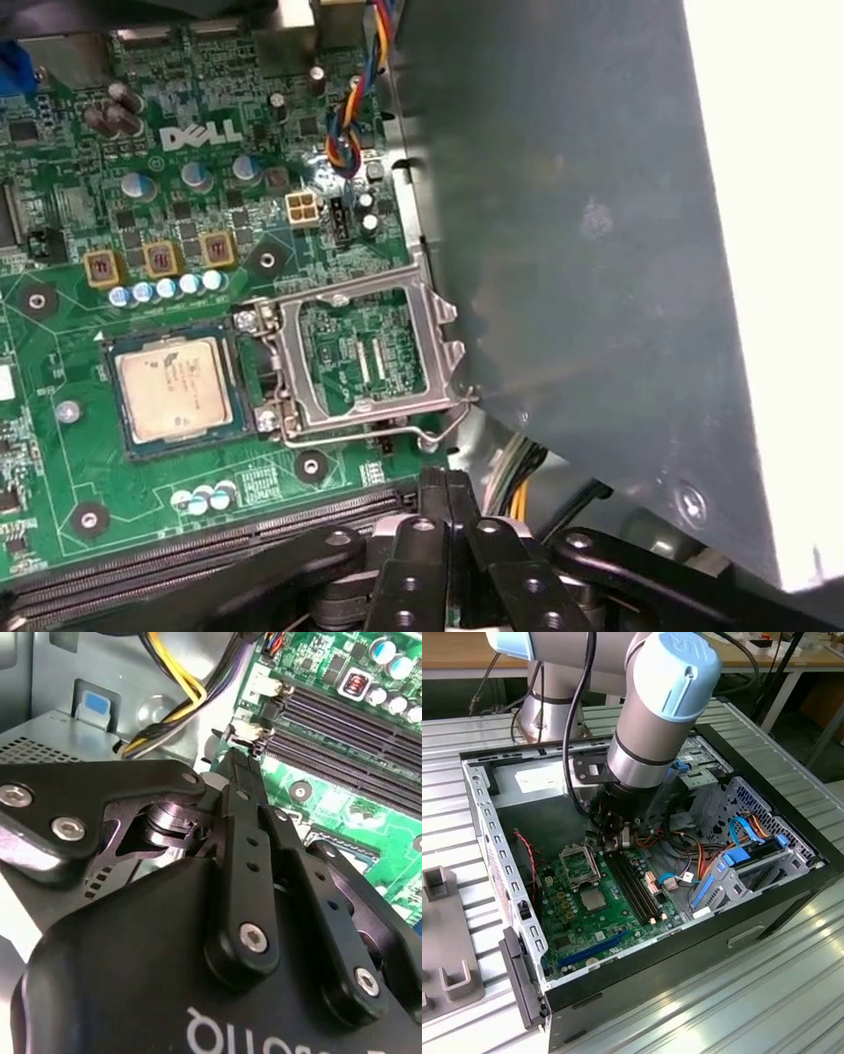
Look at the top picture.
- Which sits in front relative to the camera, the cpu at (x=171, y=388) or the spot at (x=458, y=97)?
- the spot at (x=458, y=97)
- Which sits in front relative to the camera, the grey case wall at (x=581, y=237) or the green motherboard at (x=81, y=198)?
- the grey case wall
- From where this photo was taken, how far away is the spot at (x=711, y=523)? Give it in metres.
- ~0.07 m
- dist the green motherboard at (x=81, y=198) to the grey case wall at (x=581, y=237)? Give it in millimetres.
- ~165 mm
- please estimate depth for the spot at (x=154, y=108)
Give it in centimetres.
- ~17 cm
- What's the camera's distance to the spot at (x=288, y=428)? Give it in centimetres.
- ~18 cm
